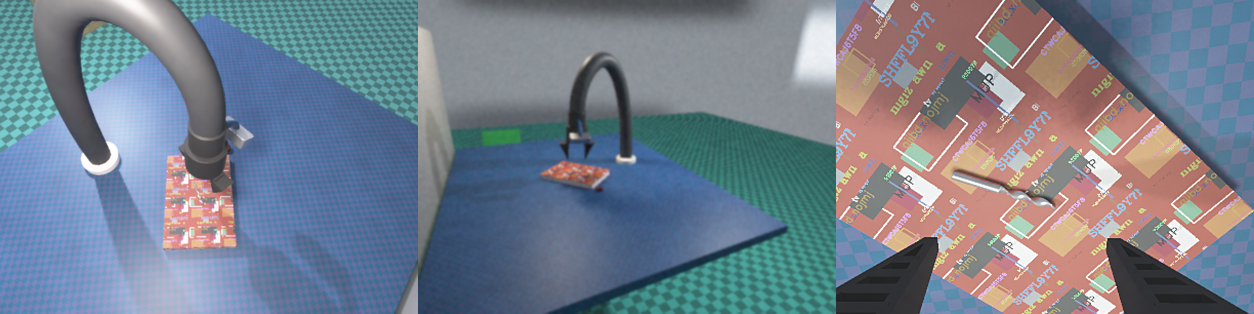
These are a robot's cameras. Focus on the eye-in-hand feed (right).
How far are you from the drill bit? Measure from the fingertips. (in millimeters) Just the number. 58
